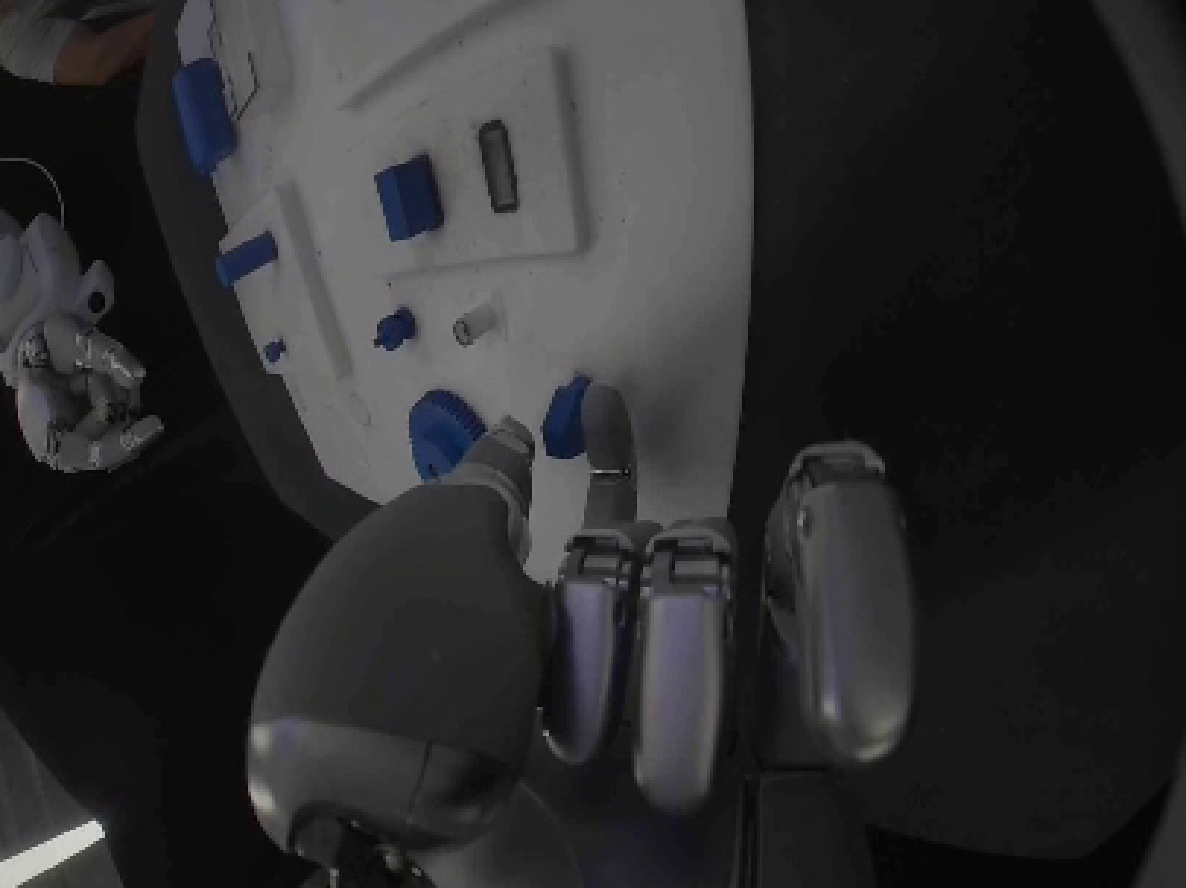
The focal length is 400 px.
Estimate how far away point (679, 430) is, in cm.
14.0
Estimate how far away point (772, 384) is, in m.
0.116
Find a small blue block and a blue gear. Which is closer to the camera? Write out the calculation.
Small blue block: pixel (410, 197), depth ≈ 12.6 cm
Blue gear: pixel (442, 425), depth ≈ 20.6 cm
Depths: 12.6 < 20.6
Closer to the camera: small blue block
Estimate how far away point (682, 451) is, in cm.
14.3
